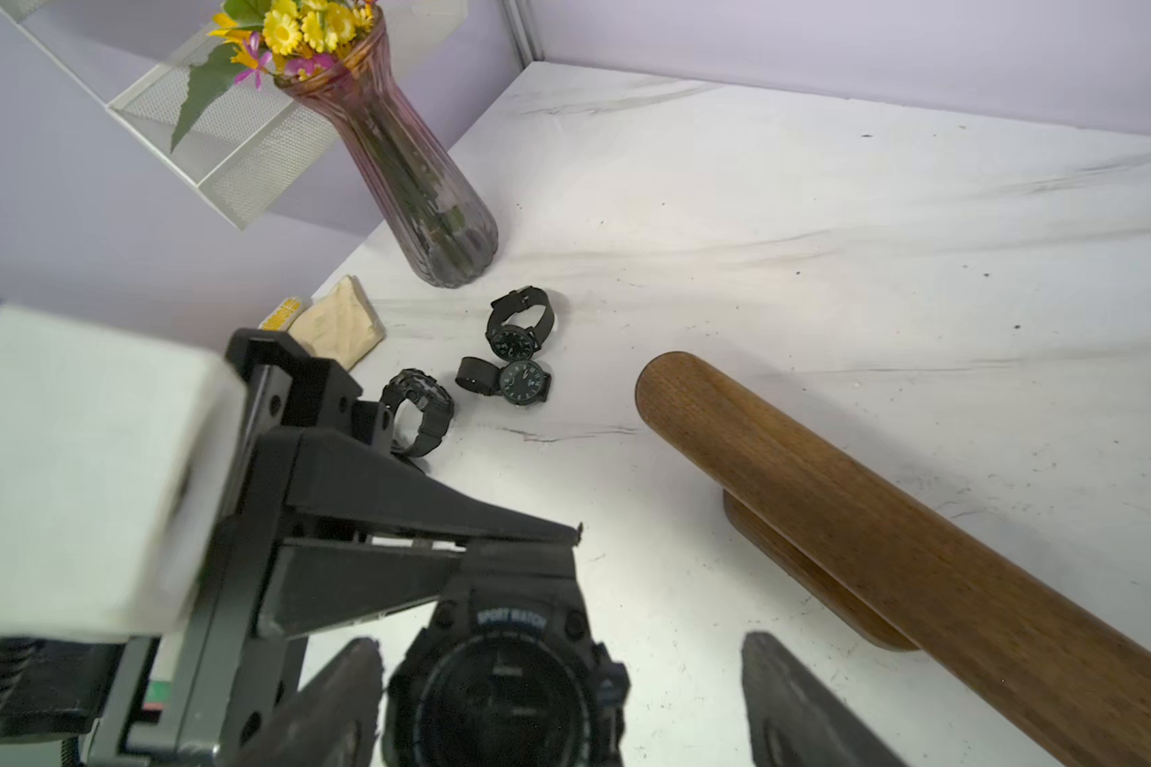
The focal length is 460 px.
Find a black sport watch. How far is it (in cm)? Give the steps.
Pixel: (520, 381)
Edges: (460, 364), (549, 390)
Span in pixels = √((549 - 460)² + (390 - 364)²) = 93 px
Real span ≈ 8.2 cm
Depth = focal length × real span / span in pixels = 460 × 8.2 / 93 = 40.6 cm
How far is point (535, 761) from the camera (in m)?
0.097
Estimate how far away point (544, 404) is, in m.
0.398
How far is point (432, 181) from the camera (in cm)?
42.2
